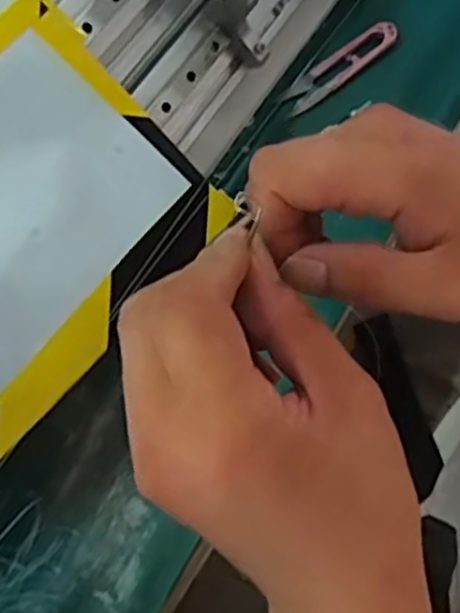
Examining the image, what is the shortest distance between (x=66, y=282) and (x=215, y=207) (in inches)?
3.28

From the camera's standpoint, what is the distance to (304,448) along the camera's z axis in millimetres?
233

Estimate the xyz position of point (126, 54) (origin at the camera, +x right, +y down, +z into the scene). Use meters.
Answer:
(-0.063, -0.154, 0.434)

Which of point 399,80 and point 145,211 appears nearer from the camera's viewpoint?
point 145,211

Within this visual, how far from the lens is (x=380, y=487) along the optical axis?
0.257 metres

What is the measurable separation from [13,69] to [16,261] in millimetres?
90

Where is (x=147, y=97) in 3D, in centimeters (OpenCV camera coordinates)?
(-5.1, -13.0, 44.3)

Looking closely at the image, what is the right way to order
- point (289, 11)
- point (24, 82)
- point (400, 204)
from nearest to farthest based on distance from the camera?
point (400, 204), point (24, 82), point (289, 11)

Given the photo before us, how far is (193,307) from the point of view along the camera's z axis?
223 millimetres

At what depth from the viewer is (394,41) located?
1.588 ft

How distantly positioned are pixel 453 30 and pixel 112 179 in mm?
291

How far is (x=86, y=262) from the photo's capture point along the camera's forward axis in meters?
0.362

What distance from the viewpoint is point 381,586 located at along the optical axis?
258 millimetres

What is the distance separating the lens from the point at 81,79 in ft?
1.154

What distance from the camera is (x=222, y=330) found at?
227 millimetres

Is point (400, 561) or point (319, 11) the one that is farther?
point (319, 11)

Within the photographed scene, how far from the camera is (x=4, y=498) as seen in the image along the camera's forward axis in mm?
421

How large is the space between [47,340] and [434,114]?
0.298m

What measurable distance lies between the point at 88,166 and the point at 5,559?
210 millimetres

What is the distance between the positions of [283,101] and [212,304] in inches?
11.59

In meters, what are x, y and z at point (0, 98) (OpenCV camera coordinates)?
(-0.107, -0.098, 0.343)

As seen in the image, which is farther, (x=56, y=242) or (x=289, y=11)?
(x=289, y=11)

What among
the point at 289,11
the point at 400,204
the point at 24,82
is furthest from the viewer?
the point at 289,11
